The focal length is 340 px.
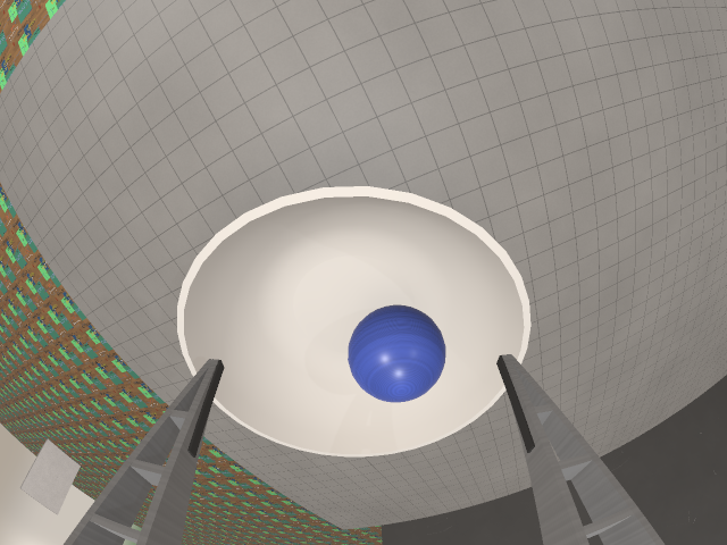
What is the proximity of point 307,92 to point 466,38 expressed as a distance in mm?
66

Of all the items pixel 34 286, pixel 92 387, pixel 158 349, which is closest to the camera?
pixel 158 349

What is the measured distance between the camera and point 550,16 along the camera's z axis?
0.312 ft

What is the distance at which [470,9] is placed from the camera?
0.318 ft

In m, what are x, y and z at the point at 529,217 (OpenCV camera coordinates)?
(0.078, -0.026, 0.142)

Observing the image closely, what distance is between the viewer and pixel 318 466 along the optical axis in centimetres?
24.9

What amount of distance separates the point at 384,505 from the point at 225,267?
1.057 feet

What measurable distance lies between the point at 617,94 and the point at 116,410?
2006 mm

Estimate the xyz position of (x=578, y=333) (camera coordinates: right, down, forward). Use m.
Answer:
(0.136, 0.038, 0.180)

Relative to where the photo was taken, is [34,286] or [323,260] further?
[34,286]

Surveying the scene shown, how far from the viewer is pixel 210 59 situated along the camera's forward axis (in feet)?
0.343

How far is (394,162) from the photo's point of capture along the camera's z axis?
0.130 metres

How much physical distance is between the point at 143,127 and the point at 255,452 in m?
0.247

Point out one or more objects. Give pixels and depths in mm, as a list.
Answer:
- ball (397, 353): 122 mm
- bowl (315, 298): 157 mm

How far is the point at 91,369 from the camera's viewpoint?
1.149 m

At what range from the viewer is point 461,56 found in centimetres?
10.7

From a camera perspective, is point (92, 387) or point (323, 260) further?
point (92, 387)

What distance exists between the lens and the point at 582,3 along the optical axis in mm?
90
